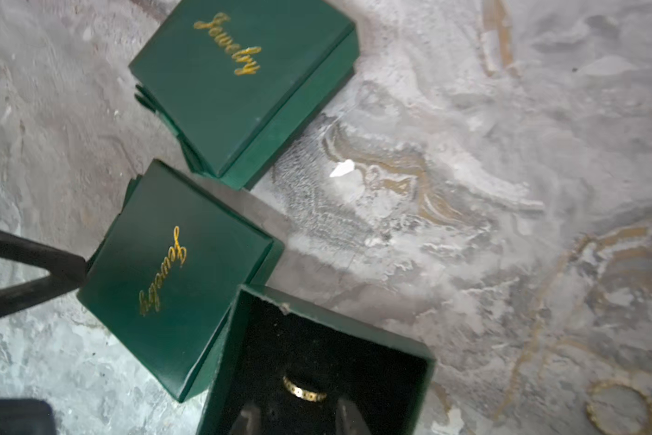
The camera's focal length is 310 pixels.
To remove the marble @ (x=537, y=227) from the shot by discarding one half, right or left, which half goes?
=> Right.
Would tapping the marble @ (x=537, y=227) from the right move it closer to the middle of the image?
=> Yes.
